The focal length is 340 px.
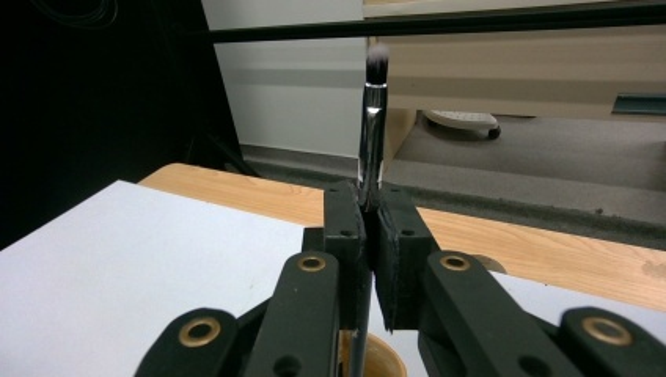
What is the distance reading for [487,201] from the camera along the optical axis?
1347 mm

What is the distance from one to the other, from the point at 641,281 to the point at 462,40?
1071 mm

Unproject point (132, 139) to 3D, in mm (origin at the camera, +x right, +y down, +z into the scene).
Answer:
(-747, -185, 1272)

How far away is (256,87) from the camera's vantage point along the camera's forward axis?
156.8cm

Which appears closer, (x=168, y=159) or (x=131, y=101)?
(x=131, y=101)

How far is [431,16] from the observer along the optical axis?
2.962ft

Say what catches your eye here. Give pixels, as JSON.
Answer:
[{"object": "slim metal-ferruled brush", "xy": [373, 118]}]

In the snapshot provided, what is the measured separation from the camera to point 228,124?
4.795 ft

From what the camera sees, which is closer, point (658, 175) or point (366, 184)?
point (366, 184)

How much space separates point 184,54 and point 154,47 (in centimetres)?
10.6

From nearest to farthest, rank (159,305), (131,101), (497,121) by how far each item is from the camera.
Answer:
1. (159,305)
2. (131,101)
3. (497,121)

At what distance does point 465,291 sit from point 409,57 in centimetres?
134.5

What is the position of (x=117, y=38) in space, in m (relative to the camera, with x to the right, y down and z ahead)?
(-0.745, -0.520, 1.173)

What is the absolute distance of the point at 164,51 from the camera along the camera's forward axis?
1.27 m

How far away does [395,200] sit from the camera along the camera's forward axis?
9.5 cm

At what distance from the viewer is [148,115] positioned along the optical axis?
1.31m

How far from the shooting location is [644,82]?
3.384 feet

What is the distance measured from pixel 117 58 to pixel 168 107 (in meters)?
0.26
